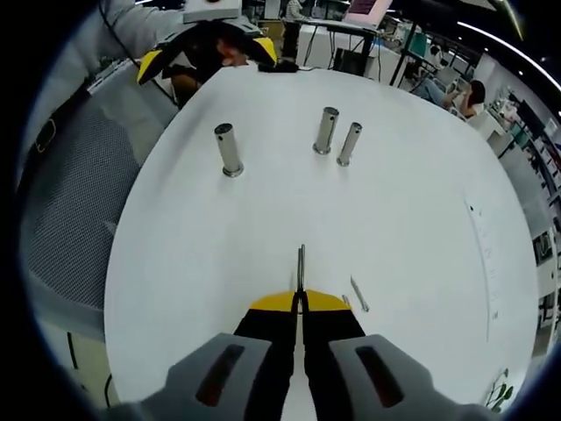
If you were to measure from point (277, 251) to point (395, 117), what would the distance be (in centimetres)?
39.2

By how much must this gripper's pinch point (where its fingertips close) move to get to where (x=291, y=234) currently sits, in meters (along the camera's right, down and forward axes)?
(-0.005, -0.038, 0.060)

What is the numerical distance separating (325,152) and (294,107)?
13.2cm

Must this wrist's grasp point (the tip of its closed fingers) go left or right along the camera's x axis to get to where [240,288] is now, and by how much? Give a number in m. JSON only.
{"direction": "left", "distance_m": 0.052}

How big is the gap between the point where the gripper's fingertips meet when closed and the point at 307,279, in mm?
40

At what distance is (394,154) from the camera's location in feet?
0.867

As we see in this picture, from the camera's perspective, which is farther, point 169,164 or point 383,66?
point 383,66

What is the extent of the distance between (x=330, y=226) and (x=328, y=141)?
0.372ft

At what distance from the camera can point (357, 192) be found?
218mm

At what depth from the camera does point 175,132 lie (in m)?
0.254

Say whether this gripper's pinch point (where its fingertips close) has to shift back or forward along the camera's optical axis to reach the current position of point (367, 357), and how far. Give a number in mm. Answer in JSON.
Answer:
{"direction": "back", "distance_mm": 80}

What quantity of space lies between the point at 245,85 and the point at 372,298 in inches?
18.17

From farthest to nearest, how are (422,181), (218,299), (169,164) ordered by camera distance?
(422,181) → (169,164) → (218,299)

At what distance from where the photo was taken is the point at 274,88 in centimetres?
34.3

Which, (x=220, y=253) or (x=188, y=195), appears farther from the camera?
(x=188, y=195)

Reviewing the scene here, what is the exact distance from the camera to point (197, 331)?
0.129 metres

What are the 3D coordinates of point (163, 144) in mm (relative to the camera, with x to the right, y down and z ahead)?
(-216, -112, 240)

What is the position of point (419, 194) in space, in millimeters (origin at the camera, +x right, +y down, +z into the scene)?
(189, -25, 228)

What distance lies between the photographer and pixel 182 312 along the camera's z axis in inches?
5.32

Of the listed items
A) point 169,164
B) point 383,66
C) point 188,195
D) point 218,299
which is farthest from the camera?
point 383,66

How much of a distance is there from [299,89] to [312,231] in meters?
0.327

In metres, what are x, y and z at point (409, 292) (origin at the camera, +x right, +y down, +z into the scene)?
(0.130, 0.090, 0.160)

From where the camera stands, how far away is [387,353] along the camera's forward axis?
0.044 m

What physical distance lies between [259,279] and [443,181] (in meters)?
0.341

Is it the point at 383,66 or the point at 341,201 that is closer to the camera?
the point at 341,201

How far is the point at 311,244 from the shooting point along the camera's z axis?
18.2 centimetres

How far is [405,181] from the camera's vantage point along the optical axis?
0.780 ft
